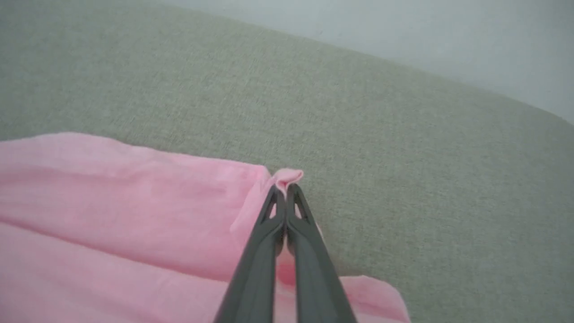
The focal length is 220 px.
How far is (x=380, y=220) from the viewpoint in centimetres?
17.0

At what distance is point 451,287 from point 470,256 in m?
0.032

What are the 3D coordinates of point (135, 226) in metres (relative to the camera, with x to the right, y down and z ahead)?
(-0.091, 0.040, 0.135)

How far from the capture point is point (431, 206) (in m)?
0.182

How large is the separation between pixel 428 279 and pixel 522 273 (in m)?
0.094

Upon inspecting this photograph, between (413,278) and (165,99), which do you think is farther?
(165,99)

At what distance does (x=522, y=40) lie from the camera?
1.027 feet

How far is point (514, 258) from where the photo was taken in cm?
17.5

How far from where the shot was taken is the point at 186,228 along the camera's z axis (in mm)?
138

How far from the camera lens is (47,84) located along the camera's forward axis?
0.602ft

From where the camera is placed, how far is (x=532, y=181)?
0.711ft

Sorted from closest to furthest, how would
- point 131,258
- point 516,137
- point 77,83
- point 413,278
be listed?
point 131,258 → point 413,278 → point 77,83 → point 516,137

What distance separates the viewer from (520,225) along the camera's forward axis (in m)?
0.190

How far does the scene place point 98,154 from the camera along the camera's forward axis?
0.490ft

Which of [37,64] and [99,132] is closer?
[99,132]

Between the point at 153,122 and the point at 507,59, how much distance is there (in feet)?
1.712

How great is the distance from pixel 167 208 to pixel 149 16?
0.801 feet

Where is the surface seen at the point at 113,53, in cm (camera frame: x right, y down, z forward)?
(-16.7, -10.6, 21.2)

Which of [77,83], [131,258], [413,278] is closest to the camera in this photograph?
[131,258]

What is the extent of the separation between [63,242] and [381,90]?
292 millimetres

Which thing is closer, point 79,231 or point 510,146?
point 79,231

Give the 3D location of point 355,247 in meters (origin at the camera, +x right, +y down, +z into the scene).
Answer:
(0.051, 0.062, 0.158)

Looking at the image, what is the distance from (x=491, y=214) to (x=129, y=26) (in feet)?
1.338
